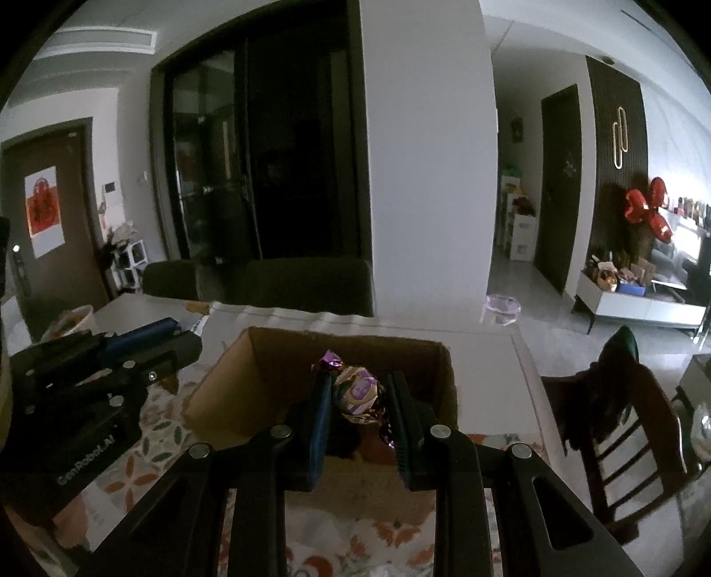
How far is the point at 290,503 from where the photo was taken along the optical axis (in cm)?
24.8

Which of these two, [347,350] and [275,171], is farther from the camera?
[275,171]

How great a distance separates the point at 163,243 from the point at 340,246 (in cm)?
135.4

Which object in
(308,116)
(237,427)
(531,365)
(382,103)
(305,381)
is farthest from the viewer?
(308,116)

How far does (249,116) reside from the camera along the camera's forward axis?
1214mm

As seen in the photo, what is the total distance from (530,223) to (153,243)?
3.812 metres

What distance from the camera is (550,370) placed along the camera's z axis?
1.354m

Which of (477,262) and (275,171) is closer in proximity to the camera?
(477,262)

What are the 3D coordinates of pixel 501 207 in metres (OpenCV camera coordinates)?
(1.855, -1.288, 3.103)

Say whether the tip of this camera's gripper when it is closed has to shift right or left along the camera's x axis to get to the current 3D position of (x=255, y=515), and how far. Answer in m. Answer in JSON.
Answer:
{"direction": "left", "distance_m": 0.025}

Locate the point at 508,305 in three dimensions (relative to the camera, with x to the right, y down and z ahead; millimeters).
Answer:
(936, -4, 1549)

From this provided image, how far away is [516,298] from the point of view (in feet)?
7.142

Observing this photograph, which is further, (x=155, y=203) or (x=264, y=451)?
(x=155, y=203)

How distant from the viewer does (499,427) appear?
1.065 ft

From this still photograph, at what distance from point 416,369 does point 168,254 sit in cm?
205.3

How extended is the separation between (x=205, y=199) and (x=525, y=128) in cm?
374.5

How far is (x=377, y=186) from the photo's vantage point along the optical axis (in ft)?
3.847

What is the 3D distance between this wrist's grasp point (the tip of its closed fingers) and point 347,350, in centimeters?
16.4

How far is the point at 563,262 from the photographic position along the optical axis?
211.2 centimetres

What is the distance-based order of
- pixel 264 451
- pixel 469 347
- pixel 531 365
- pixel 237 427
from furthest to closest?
pixel 469 347 → pixel 531 365 → pixel 237 427 → pixel 264 451

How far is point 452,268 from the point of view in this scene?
50.94 inches

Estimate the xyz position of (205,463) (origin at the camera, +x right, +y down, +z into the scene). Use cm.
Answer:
(-4.5, 4.6, 6.0)

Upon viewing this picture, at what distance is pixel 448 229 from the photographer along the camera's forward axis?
3.959 ft

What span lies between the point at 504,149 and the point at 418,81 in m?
3.075

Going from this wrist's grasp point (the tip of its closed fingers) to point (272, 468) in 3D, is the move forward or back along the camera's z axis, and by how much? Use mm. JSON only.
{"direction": "back", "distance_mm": 67}

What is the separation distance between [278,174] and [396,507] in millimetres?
1595

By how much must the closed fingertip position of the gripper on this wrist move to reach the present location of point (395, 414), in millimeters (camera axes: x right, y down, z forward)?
(12, 3, -36)
